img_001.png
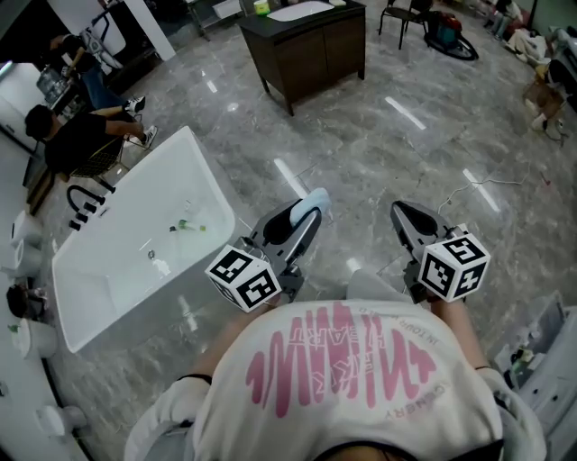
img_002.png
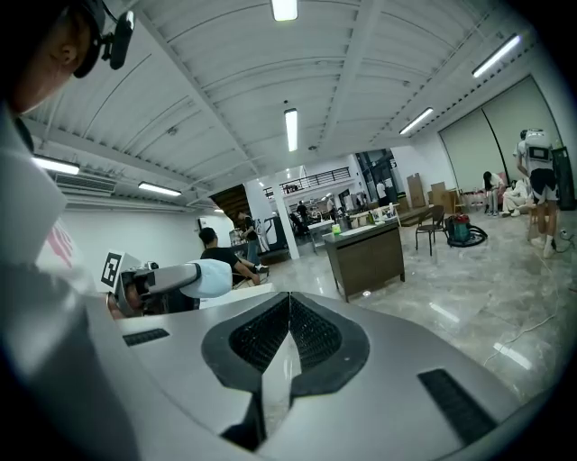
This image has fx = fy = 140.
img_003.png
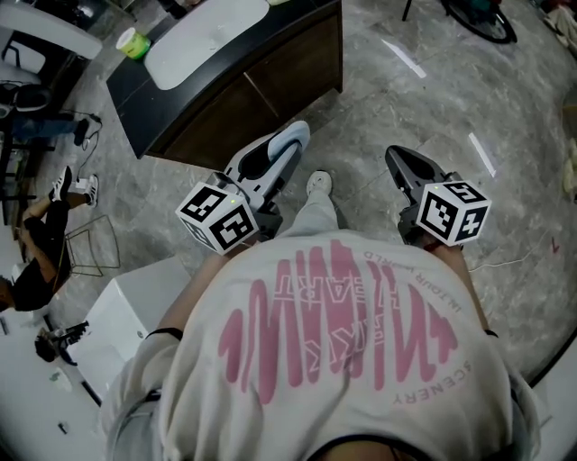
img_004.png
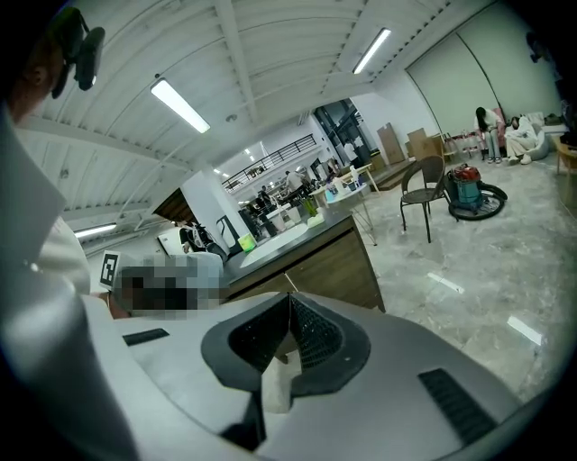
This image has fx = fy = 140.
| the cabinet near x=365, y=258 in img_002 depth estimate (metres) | 1.29 |
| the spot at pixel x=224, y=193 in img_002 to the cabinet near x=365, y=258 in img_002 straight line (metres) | 4.72 |
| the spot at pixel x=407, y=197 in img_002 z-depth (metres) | 4.68 |
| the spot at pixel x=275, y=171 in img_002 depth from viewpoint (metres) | 3.85 |
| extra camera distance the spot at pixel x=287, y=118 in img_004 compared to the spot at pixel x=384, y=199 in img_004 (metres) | 0.37 |
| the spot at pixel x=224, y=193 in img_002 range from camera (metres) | 4.48 |
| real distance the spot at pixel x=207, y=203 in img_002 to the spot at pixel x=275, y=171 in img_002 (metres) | 3.12 |
